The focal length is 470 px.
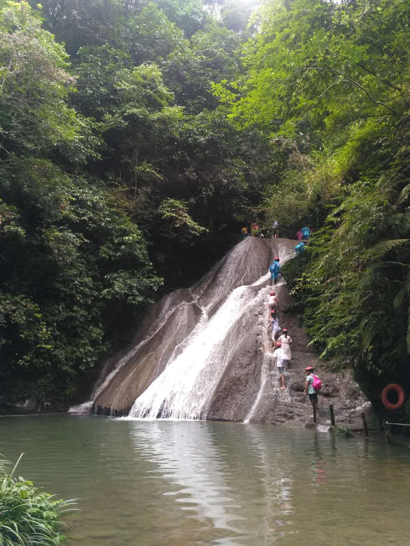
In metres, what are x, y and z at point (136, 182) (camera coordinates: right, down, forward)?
(-3.51, -4.67, 24.17)

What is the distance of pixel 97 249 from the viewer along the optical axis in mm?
21156

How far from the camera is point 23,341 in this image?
55.6 ft

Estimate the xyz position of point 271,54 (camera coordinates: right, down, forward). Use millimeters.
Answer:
(1540, -5088, 10898)

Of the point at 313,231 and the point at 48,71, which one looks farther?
the point at 313,231

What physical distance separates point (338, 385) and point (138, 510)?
33.2 ft

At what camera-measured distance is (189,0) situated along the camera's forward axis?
36125 millimetres

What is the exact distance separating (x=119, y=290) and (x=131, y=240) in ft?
7.82

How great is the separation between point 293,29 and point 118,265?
43.5ft

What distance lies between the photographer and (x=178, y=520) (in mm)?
4312

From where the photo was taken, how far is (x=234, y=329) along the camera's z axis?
16750 millimetres

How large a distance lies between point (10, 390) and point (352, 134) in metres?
14.2

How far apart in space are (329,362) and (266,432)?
425cm

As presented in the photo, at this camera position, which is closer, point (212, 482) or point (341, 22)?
point (212, 482)

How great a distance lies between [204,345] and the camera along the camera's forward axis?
671 inches

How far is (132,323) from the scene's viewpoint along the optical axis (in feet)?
70.9

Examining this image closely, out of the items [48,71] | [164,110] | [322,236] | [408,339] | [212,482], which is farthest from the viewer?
[164,110]

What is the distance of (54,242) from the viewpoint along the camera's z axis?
57.8ft

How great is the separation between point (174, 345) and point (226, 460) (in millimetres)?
11177

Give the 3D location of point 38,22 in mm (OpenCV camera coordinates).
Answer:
(-6268, -9434, 17609)

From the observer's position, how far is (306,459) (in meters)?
7.48

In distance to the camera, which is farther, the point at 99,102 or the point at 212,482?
the point at 99,102

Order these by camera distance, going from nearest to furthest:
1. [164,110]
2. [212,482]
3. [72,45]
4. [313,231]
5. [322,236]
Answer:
1. [212,482]
2. [322,236]
3. [313,231]
4. [164,110]
5. [72,45]
